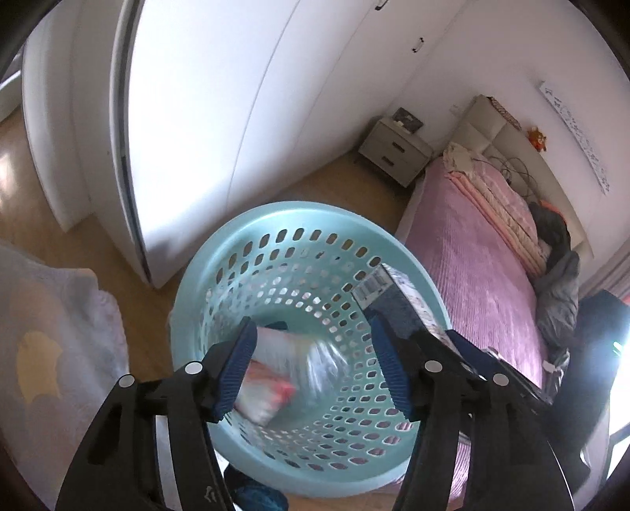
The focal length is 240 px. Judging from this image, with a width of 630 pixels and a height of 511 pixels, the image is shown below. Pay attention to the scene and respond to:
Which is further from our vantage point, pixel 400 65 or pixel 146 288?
pixel 400 65

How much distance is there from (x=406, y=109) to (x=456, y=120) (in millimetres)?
448

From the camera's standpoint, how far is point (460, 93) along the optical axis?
134.6cm

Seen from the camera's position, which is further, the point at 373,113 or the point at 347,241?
the point at 373,113

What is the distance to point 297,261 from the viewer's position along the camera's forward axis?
0.28 meters

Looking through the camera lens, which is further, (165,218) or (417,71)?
(417,71)

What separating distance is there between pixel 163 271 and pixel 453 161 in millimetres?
1626

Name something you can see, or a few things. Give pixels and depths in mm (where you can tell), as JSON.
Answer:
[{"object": "pink yogurt bottle", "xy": [276, 377]}, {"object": "nightstand", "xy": [394, 153], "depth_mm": 1677}, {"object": "pale cloth", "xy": [47, 338]}, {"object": "pink cover", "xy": [484, 283], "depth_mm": 709}, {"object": "light teal perforated basket", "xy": [221, 252], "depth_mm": 167}]

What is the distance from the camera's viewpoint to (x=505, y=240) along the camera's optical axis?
1119mm

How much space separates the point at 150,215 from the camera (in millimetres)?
465

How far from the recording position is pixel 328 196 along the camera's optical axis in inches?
56.75

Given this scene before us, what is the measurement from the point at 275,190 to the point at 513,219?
143.3cm

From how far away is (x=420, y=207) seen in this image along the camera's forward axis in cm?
107.3

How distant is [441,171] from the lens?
48.91 inches

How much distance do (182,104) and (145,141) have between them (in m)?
0.10

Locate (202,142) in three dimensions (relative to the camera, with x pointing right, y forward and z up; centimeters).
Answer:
(-26.0, 46.7, 26.9)

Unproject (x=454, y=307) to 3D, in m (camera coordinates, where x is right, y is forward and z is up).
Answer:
(0.362, 0.548, -0.125)

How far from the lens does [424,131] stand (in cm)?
174.5
